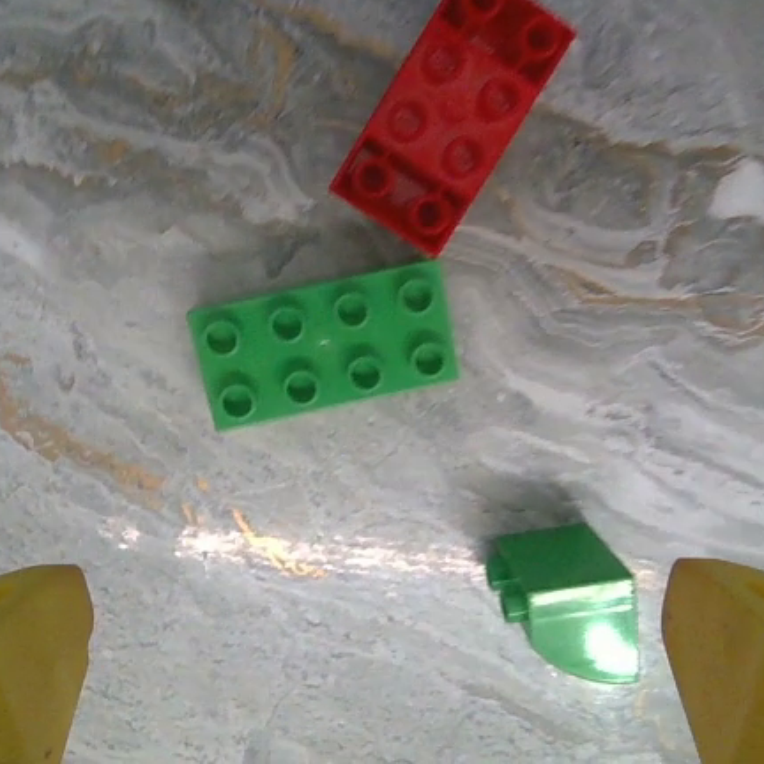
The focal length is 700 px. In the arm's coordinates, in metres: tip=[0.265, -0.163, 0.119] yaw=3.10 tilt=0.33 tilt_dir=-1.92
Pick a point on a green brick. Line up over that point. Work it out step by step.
Green brick: pixel (317, 347)
Spot straight below the gripper: (335, 416)
Error right in the image ≈ -0.005 m
Error up in the image ≈ 0.023 m
Image right, in the arm's axes = (cos(yaw), sin(yaw)) = (cos(3.10), sin(3.10)) = (-0.999, 0.042)
Image up, in the arm's axes = (-sin(yaw), cos(yaw)) = (-0.042, -0.999)
Move = error right × image right + error up × image up = -0.005 × (-0.999, 0.042) + 0.023 × (-0.042, -0.999) = (0.004, -0.023) m
Goal = tip + move = (0.265, -0.163) + (0.004, -0.023) = (0.269, -0.186) m
Length of the move = √(0.004² + (-0.023)²) = 0.023 m
Lined up before the move (within 0.02 m)? 0.023 ≥ 0.02, so no
